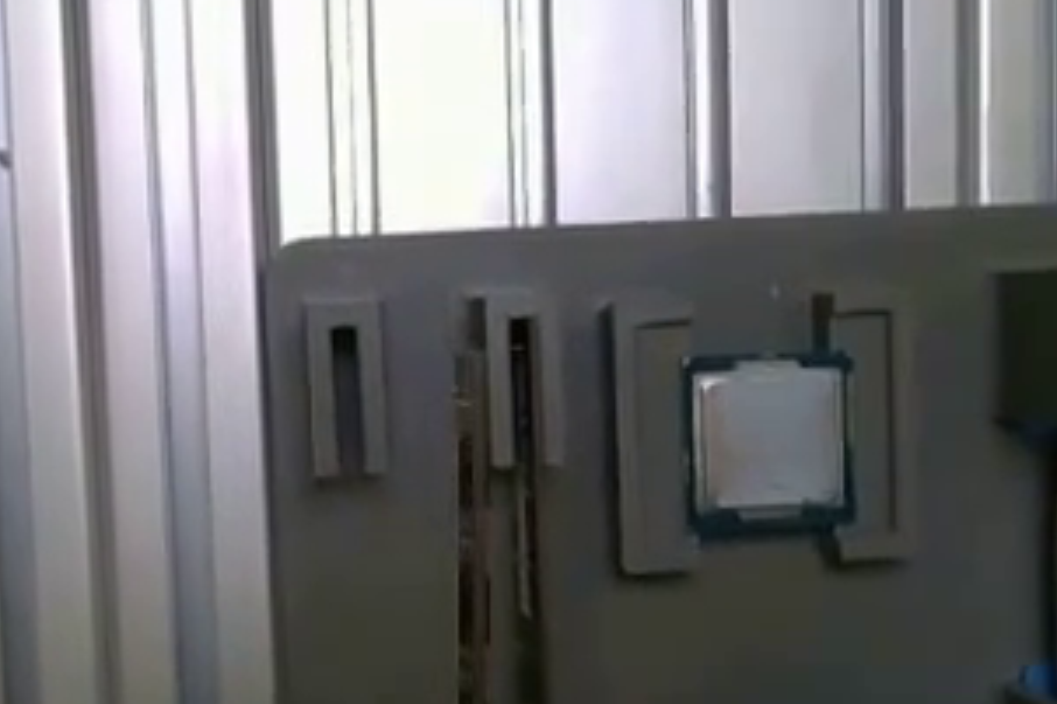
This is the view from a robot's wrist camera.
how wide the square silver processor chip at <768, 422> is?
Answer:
3.3 centimetres.
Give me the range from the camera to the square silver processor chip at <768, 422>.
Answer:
28.7 centimetres.
